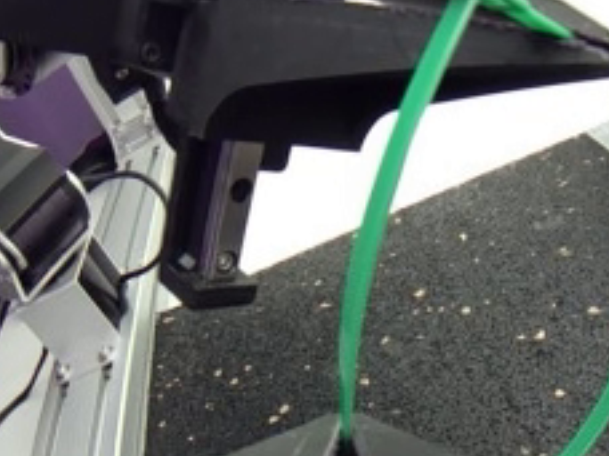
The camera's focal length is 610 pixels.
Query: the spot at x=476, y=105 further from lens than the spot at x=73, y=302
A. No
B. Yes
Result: B
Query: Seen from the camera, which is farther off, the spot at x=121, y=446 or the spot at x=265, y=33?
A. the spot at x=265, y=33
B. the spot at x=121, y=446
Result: B
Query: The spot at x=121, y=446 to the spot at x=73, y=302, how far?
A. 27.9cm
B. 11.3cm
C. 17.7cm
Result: B
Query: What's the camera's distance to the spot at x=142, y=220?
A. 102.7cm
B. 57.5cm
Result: B
